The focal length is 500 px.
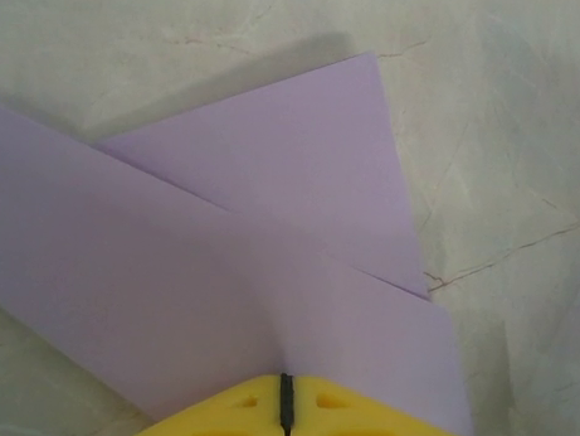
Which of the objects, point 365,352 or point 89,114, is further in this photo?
point 365,352

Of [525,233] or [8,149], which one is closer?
[8,149]

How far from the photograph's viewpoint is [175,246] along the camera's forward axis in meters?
0.080

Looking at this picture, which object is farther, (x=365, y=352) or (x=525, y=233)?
(x=525, y=233)

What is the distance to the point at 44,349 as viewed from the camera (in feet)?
0.238

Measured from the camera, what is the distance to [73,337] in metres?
0.074

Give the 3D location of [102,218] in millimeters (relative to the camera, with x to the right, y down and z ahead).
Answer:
(-28, 0, 74)

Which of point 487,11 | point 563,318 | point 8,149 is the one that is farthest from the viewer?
point 563,318

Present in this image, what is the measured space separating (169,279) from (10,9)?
0.147 feet

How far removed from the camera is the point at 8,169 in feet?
0.220

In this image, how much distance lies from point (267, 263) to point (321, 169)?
0.068 ft

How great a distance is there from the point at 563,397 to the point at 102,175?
0.147 meters

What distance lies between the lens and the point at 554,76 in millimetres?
133

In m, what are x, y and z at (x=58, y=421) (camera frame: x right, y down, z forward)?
(-0.035, 0.031, 0.075)

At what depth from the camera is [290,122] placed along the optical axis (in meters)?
0.090

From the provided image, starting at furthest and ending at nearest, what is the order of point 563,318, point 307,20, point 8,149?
point 563,318 → point 307,20 → point 8,149

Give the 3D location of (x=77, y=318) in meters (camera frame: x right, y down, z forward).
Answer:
(-0.032, 0.015, 0.074)

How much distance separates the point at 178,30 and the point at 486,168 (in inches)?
3.17

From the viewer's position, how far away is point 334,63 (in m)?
0.095

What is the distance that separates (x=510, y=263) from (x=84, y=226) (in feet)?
0.347

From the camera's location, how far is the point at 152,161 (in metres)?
0.078

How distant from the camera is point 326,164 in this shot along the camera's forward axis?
0.095 m
